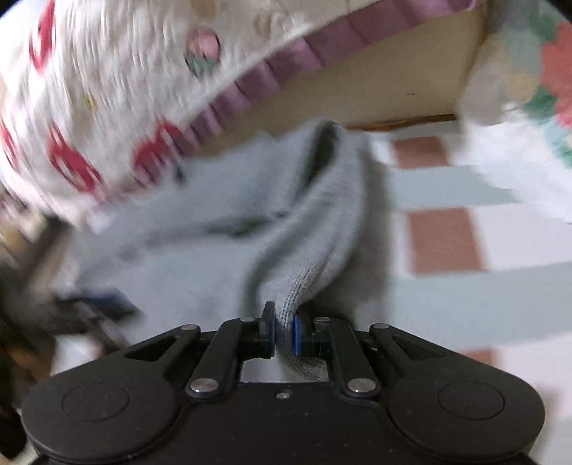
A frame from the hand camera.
The image puts the spot at pixel (354,89) at a depth of 294 mm.
From the camera's viewpoint, the farther of the spot at pixel (417,117) and the spot at pixel (319,325) is the spot at pixel (417,117).
The spot at pixel (431,235) and the spot at pixel (385,76) differ in depth, and the closer of them is the spot at pixel (431,235).
Depth comparison of the spot at pixel (58,259) and the spot at pixel (446,143): the farther is the spot at pixel (58,259).
The segment joining the spot at pixel (431,235) and the spot at pixel (385,76) has a length of 220 mm.
